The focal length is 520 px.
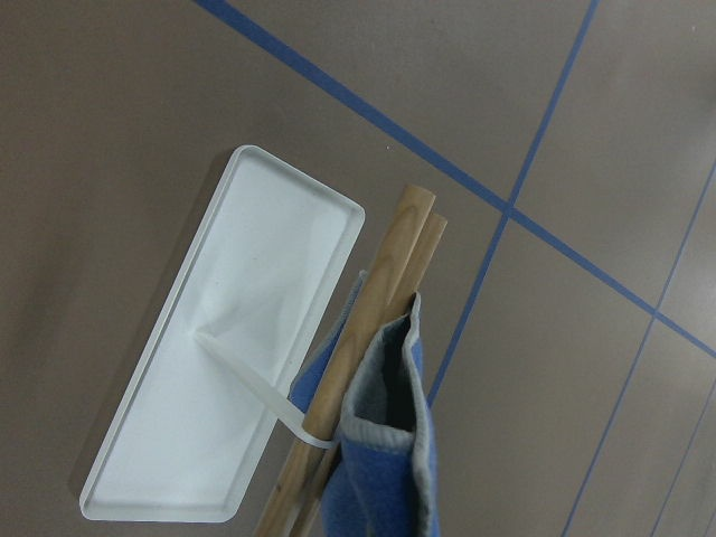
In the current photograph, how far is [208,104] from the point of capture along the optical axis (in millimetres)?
296

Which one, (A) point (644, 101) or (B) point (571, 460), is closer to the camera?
(A) point (644, 101)

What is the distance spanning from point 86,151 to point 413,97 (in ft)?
0.73

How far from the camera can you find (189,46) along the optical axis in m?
0.28

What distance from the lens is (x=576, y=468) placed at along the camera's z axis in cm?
70.9

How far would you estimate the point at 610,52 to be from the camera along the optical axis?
51.6 cm

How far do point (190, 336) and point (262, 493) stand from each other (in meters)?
0.15

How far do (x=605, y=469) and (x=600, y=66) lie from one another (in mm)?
572

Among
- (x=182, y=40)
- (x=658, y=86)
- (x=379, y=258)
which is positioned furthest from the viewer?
(x=658, y=86)

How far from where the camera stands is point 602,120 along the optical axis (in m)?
0.54

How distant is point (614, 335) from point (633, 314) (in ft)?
0.15

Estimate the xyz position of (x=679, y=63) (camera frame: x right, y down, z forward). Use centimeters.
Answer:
(37.5, -24.3, 60.4)

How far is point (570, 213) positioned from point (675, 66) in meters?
0.23

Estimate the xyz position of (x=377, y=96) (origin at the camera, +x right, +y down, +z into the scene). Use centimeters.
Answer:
(1.3, -12.2, 36.3)

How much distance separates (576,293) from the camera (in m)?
0.59

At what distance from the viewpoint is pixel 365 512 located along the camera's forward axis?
18.3 cm

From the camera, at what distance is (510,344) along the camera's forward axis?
21.21 inches

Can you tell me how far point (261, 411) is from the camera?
1.209 feet

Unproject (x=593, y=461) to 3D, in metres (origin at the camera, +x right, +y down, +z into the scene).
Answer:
(0.334, 0.270, 0.738)

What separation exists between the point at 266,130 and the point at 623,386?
2.125 feet

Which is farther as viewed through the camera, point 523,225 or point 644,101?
point 644,101

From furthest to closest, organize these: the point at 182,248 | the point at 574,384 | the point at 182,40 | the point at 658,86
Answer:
the point at 574,384 → the point at 658,86 → the point at 182,248 → the point at 182,40
